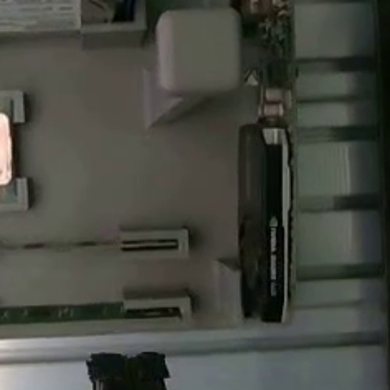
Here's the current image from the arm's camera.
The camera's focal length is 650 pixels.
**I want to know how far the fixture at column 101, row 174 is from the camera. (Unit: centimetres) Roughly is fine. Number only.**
36

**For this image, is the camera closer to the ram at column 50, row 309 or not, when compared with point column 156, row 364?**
no

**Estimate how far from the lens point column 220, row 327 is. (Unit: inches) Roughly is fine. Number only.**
15

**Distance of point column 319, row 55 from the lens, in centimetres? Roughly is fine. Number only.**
39

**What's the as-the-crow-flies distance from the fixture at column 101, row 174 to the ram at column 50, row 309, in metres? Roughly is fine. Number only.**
0.08

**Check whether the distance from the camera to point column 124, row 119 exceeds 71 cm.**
no

